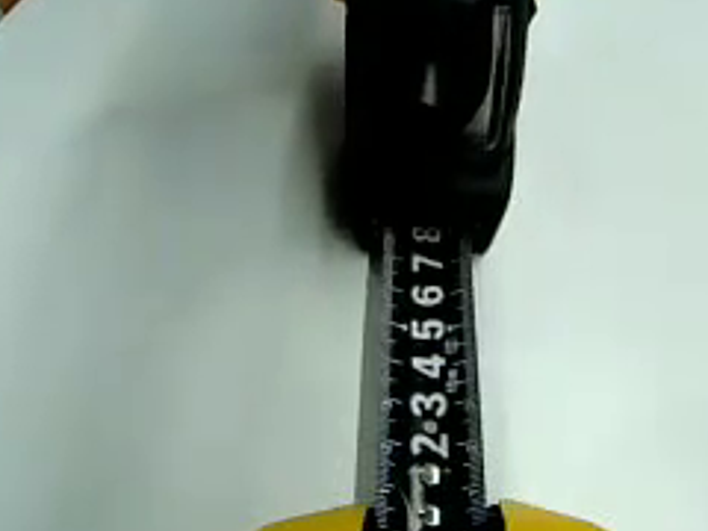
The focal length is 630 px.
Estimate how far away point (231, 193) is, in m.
0.19
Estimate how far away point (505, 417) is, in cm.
14.8
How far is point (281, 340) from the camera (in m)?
0.16
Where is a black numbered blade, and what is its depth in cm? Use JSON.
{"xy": [432, 479], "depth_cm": 12.4}
